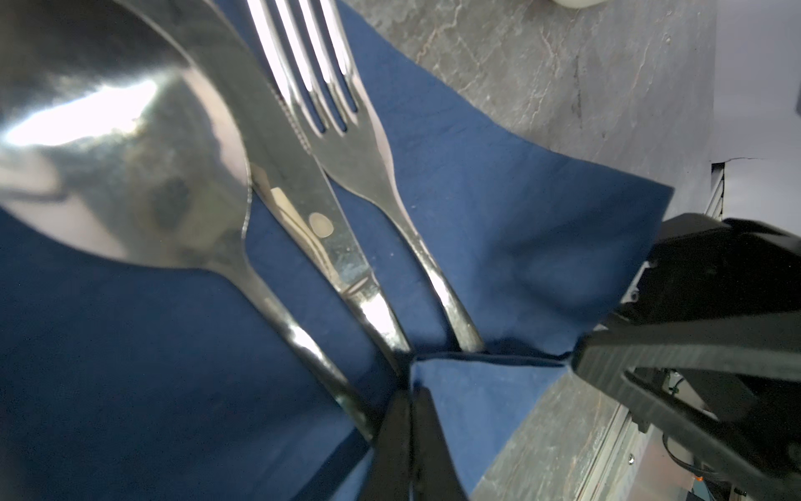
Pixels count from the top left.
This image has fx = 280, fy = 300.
(1) Pulled directly away from the camera, would the spoon at 126,174 lead the way ahead of the fork at 351,150?
(A) yes
(B) no
Solution: (B) no
(2) Which half of the picture (left or right) would you mask so that the part of the napkin at 159,399 stays visible?
(A) right
(B) left
Solution: (A) right
(3) If the lens is focused on the fork at 351,150, should I tell the photographer to turn the focus nearer or farther to sharpen the spoon at 126,174?
(A) farther
(B) nearer
Solution: (B) nearer
(4) After rotating this photo by 360 degrees, is the fork at 351,150 to the left or right of the spoon at 126,174?
(A) right
(B) left
Solution: (A) right
(5) An arrow drawn on the photo from the spoon at 126,174 to the fork at 351,150 points which way horizontally, left or right?
(A) right
(B) left
Solution: (A) right
